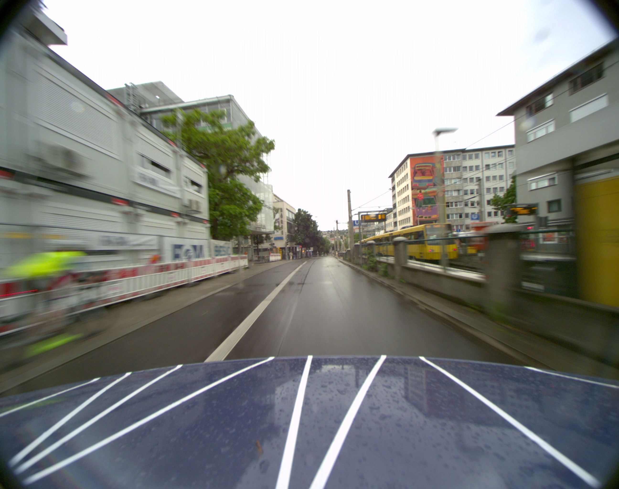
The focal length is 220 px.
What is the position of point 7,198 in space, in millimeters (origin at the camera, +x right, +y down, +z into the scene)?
(-5364, -850, 3849)

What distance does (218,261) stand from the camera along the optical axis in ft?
38.1

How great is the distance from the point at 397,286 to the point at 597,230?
17.8 ft

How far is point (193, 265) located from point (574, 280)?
10529mm

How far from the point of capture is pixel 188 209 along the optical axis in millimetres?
8933

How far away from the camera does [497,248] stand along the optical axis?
142 inches

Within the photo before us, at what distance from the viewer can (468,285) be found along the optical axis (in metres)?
6.47

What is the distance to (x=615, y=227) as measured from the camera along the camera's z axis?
2.53 metres

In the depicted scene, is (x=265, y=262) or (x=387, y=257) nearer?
(x=387, y=257)

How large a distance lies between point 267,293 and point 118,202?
5.14 m

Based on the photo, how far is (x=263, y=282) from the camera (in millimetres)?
10500

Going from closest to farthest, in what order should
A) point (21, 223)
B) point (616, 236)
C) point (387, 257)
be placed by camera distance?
point (616, 236) → point (21, 223) → point (387, 257)

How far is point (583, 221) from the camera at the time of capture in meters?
2.79

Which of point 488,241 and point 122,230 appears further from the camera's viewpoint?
point 122,230

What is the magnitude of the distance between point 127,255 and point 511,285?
8.92m

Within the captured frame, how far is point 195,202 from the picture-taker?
32.7 ft

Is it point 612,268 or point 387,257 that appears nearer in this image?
point 612,268

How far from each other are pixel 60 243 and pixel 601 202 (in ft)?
29.8

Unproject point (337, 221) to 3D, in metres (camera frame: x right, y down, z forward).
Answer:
(5.78, -5.46, 46.67)

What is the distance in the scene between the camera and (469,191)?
168 ft

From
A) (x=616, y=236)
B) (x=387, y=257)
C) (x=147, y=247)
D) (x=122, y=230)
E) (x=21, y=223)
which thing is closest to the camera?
(x=616, y=236)

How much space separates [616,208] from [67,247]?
915 centimetres

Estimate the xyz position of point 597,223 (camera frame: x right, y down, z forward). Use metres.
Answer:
(3.53, -0.28, 2.68)
